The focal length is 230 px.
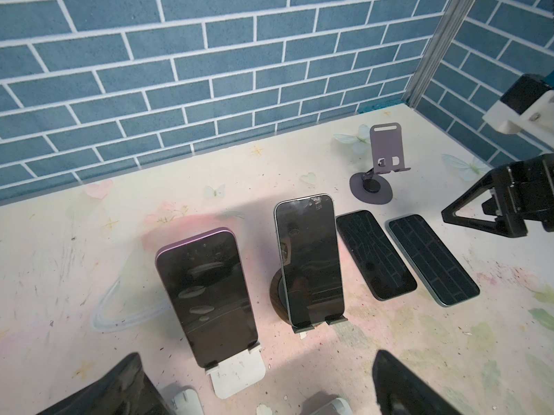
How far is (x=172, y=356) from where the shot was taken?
0.918 feet

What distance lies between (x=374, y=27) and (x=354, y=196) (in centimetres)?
33.3

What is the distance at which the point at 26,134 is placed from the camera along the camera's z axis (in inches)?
14.63

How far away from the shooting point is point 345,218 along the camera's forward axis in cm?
42.6

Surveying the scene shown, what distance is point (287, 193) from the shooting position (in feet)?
1.515

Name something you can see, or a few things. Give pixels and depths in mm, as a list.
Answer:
- empty purple-grey stand (383, 150): 431 mm
- white stand (241, 374): 272 mm
- pale-edged phone (310, 262): 275 mm
- purple phone (207, 298): 212 mm

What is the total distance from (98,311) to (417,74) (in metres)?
0.846

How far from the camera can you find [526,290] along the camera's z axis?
1.279 ft

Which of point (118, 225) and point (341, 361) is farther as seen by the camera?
point (118, 225)

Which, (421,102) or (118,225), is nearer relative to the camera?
(118,225)

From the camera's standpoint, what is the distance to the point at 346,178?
19.71 inches

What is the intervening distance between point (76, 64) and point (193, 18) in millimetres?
193

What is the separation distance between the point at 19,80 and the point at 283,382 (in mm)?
550

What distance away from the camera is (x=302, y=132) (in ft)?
1.875

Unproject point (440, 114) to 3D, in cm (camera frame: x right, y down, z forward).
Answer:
(42.1, -22.4, 66.3)

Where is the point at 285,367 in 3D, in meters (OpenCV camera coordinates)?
(0.009, 0.191, 0.287)

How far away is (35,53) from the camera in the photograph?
0.318 m

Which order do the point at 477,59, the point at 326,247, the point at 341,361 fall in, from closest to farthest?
the point at 326,247
the point at 341,361
the point at 477,59
